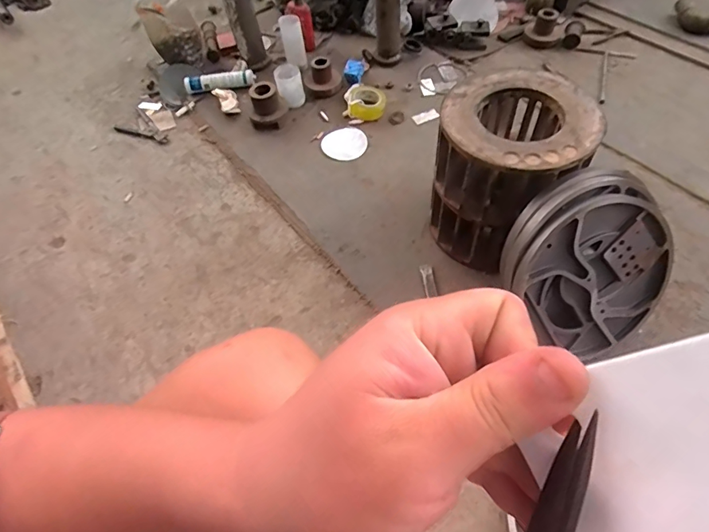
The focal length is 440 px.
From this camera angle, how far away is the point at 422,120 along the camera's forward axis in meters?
1.332

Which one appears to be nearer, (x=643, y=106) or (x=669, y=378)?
(x=669, y=378)

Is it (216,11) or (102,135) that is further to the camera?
(216,11)

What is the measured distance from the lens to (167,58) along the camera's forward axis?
4.892 ft

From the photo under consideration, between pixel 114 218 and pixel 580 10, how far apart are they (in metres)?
1.782

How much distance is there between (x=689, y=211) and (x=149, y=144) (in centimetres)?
151.7

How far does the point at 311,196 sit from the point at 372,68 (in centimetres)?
56.9

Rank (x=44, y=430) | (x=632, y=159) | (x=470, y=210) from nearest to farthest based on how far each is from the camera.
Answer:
(x=44, y=430) < (x=470, y=210) < (x=632, y=159)

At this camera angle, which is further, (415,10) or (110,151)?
(415,10)

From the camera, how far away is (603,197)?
77.2cm

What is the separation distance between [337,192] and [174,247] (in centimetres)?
45.2

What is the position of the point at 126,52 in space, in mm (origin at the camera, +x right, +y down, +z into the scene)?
(-916, -860, 1765)

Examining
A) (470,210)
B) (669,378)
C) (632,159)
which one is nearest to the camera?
(669,378)

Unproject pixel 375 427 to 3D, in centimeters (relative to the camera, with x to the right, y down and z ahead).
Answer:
(0.7, 5.3, 14.4)

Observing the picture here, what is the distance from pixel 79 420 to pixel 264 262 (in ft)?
2.760

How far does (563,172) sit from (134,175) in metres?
1.131

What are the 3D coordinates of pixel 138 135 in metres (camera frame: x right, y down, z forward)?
(-0.684, -0.414, 1.391)

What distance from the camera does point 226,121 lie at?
1.378m

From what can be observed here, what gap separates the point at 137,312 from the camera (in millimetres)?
1046

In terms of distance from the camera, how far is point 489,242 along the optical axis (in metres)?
1.019

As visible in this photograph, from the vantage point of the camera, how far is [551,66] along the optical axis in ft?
4.731

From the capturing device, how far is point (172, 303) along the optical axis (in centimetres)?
104.5

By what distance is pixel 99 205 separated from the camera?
1.237 m
